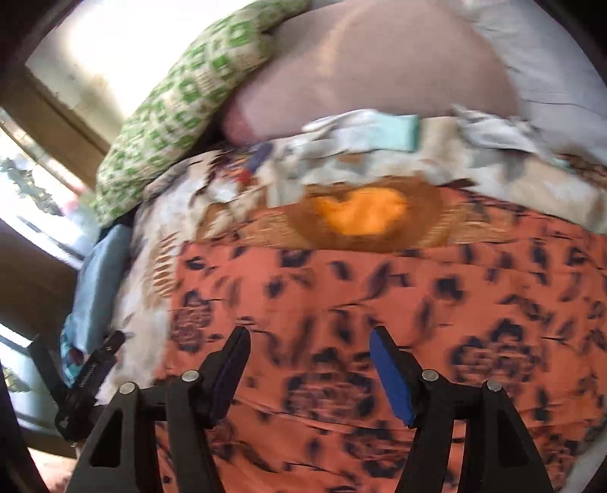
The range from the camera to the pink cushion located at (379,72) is 0.218 m.
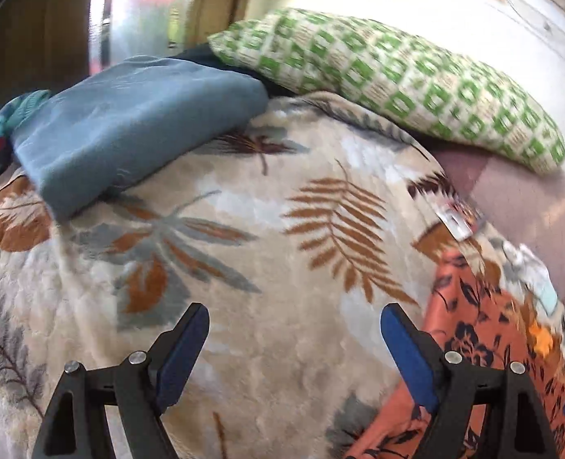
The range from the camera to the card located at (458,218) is 0.328 m.
